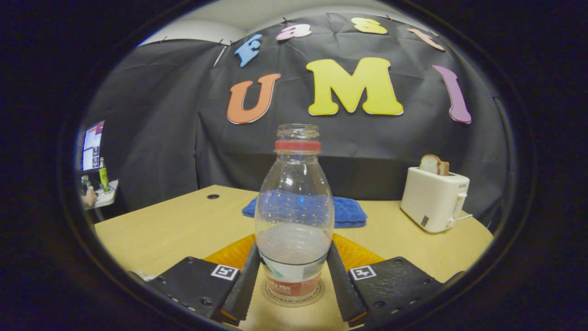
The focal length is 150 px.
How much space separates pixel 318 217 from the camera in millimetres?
95

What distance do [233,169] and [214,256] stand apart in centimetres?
62.5

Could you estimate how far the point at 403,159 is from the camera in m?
0.38

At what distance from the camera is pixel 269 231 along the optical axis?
0.09 meters

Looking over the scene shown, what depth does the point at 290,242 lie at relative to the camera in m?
0.09

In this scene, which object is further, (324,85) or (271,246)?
(324,85)

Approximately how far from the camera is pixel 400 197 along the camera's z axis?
42.8 cm

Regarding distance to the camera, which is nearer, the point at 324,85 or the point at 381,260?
the point at 381,260

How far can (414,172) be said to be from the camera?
314 millimetres

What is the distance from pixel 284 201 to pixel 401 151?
45.7cm

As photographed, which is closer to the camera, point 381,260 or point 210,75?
point 381,260

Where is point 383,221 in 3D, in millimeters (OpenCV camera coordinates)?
(233, 156, 320)

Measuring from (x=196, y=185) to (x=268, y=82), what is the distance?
0.83 metres

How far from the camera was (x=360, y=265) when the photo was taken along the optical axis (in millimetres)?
75

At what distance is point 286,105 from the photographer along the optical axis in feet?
1.76

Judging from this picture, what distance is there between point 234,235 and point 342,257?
26.0 centimetres

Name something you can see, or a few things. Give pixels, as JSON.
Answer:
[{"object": "round coaster", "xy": [294, 301]}, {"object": "water bottle", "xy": [294, 216]}]

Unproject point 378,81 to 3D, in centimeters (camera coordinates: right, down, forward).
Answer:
(29.2, -34.8, 36.9)
